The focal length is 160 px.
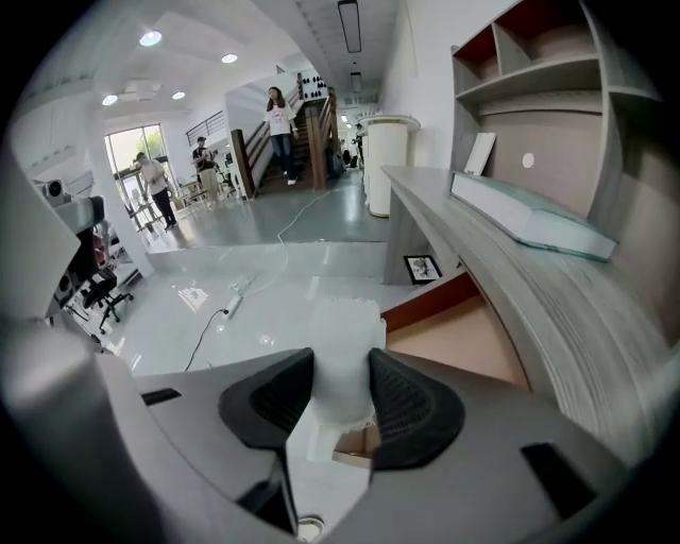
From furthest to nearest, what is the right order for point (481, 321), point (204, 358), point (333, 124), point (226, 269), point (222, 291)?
point (333, 124) > point (226, 269) > point (222, 291) > point (204, 358) > point (481, 321)

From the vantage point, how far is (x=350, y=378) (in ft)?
0.321

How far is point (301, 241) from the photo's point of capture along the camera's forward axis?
3.500 ft

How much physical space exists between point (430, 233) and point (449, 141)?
97.6 cm

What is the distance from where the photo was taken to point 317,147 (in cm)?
207.6

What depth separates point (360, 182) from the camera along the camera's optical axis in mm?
2802

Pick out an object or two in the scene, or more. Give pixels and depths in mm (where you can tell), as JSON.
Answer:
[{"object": "glossy floor", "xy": [245, 250], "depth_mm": 1139}, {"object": "glazed doorway", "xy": [132, 159]}]

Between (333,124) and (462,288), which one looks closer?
(462,288)

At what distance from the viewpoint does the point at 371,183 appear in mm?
1206

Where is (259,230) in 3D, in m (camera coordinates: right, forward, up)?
(-0.740, 1.323, 0.365)

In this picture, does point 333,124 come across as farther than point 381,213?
Yes

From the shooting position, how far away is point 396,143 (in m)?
0.926

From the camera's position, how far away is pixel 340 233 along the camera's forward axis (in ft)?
3.658

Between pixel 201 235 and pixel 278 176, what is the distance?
79.98 inches

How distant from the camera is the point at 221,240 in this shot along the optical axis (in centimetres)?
126.0

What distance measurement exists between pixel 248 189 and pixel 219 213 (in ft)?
2.401

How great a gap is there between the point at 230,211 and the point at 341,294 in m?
2.302

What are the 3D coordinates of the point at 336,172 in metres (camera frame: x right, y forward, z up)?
(-0.143, 3.507, 2.365)
